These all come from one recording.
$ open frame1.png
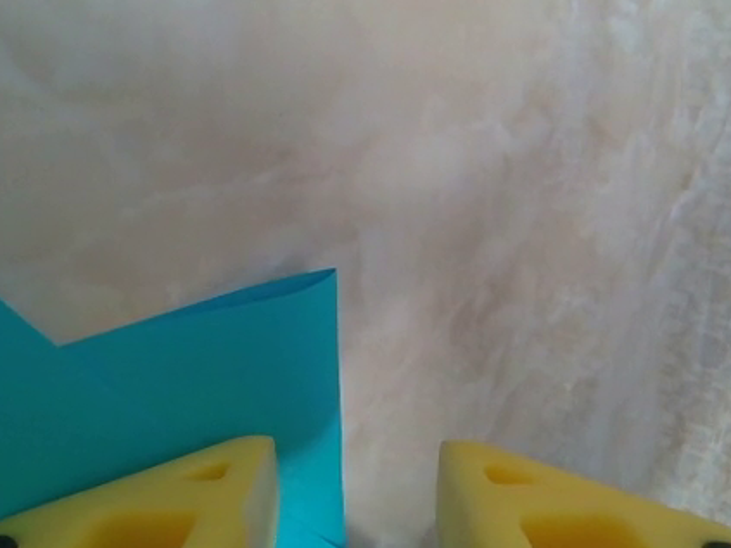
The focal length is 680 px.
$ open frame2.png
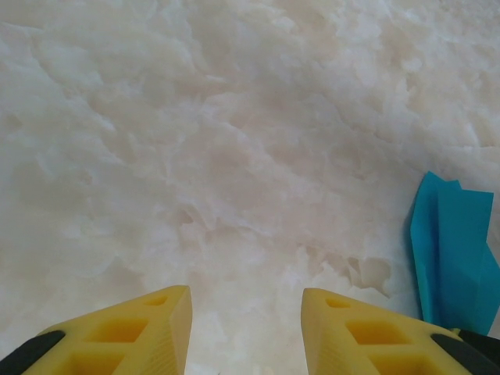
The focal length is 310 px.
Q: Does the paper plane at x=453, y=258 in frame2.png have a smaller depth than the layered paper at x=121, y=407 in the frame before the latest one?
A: No.
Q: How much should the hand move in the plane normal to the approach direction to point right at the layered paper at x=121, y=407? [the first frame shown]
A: Left: 2.7cm and up: 2.0cm.
